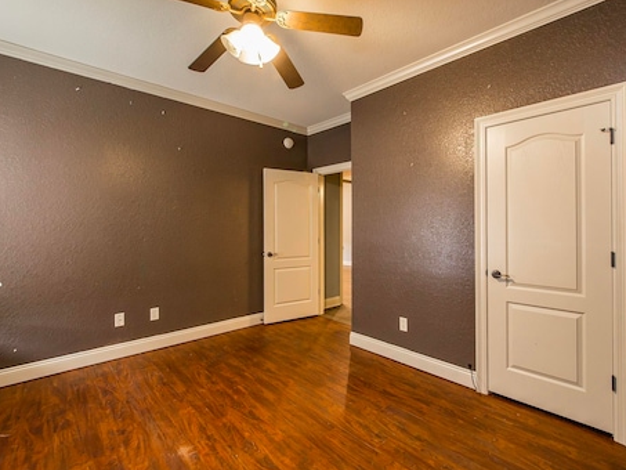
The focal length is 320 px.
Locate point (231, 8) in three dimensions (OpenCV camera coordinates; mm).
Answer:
(-438, -1232, 1748)

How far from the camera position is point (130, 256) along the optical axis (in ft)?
10.8

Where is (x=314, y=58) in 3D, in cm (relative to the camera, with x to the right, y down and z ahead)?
(2, -151, 272)

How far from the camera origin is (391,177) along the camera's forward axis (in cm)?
305

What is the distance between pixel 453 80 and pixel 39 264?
12.4 ft

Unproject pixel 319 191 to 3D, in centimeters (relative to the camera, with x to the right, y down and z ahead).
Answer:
(11, -63, 456)

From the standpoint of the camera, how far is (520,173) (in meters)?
2.19

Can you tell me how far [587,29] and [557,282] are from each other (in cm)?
161

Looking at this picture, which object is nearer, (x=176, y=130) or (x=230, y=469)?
(x=230, y=469)

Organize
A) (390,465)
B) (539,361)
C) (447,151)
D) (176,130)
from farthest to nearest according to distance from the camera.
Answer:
(176,130)
(447,151)
(539,361)
(390,465)

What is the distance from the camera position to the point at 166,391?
2572 millimetres

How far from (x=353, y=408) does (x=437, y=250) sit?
4.58 feet

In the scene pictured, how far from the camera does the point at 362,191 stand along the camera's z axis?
131 inches

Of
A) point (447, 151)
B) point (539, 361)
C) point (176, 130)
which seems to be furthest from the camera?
point (176, 130)

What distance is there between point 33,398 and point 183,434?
1352 mm

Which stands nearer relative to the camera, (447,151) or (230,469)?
(230,469)

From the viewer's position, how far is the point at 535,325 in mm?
2150

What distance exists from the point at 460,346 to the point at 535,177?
1.39m

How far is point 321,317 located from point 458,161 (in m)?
2.82

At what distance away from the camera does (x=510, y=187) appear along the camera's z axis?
2.23 m

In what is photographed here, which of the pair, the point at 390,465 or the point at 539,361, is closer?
the point at 390,465

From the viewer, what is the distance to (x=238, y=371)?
2887 mm

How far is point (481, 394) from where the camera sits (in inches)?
94.1
